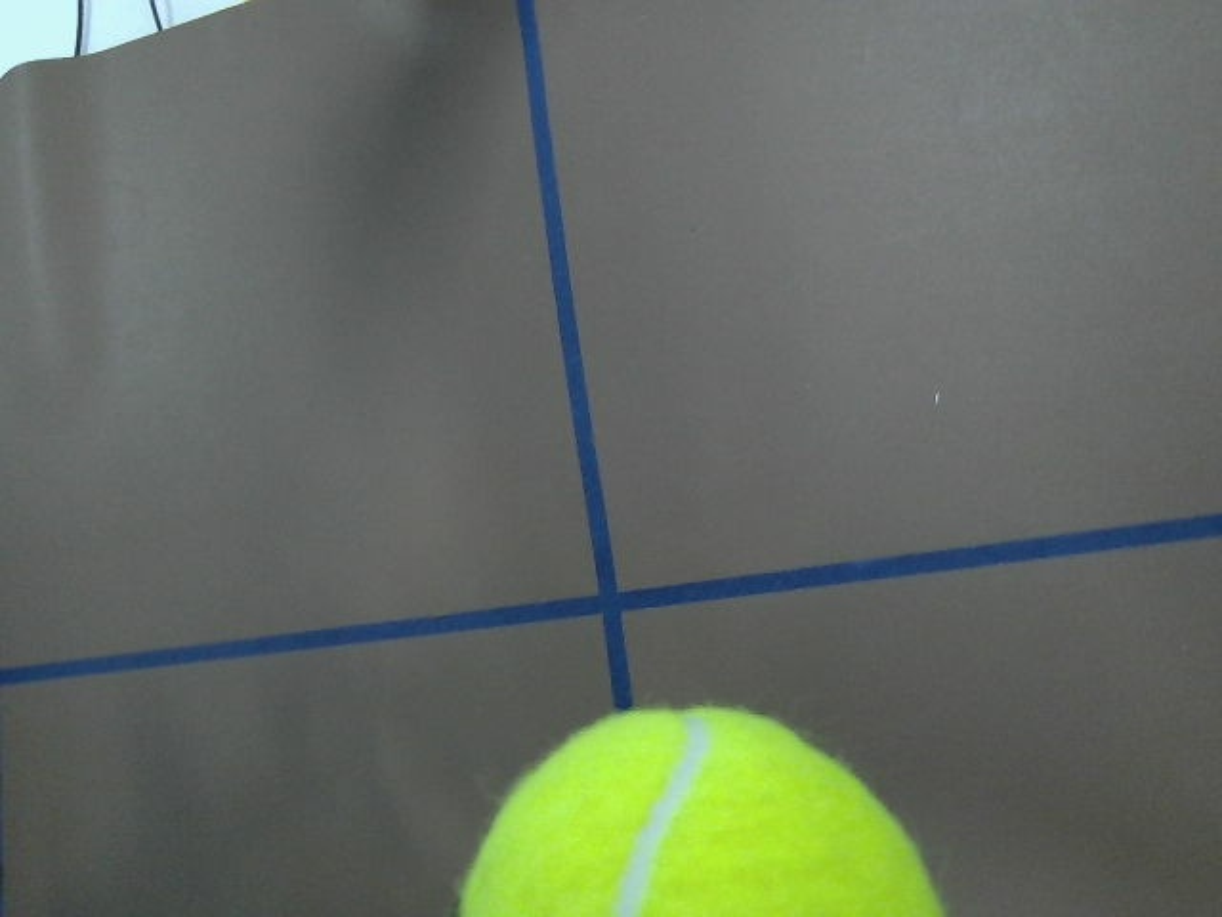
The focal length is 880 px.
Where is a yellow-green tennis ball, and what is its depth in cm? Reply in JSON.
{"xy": [669, 812], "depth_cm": 10.1}
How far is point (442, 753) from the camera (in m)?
0.496
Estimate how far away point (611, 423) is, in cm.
48.5
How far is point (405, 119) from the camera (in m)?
0.533
